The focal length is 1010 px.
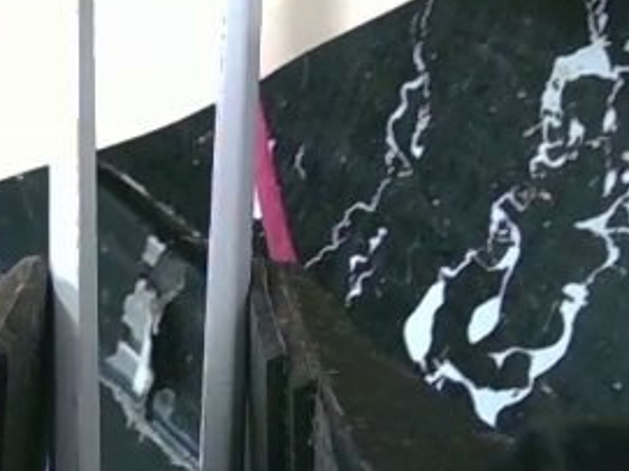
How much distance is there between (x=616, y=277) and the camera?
0.248 metres

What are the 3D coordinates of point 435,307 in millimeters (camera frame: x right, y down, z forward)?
(32, 19, 280)

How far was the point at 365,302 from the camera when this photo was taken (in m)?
0.294

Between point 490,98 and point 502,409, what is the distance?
0.083m

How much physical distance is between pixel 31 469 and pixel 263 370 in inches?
1.19

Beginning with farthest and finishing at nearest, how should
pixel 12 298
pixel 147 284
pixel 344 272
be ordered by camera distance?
pixel 147 284
pixel 344 272
pixel 12 298

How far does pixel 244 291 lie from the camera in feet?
0.430

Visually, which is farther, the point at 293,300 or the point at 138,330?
the point at 138,330

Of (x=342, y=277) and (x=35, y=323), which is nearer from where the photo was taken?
(x=35, y=323)

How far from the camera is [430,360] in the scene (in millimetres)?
285

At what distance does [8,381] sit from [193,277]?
23.4cm

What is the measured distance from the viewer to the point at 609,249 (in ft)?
0.810

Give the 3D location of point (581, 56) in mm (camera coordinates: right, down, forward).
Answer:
(61, -42, 239)

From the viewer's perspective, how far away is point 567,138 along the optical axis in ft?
0.807

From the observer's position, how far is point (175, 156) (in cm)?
32.7

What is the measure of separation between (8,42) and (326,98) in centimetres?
10.8

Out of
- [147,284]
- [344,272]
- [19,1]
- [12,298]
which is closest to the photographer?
[12,298]

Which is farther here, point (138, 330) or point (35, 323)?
point (138, 330)

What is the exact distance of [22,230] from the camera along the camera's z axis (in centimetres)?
38.9

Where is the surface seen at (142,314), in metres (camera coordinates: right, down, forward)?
(-0.062, 0.028, 0.358)

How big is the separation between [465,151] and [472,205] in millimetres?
14

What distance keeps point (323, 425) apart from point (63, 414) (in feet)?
0.186

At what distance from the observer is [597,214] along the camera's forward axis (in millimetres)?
246
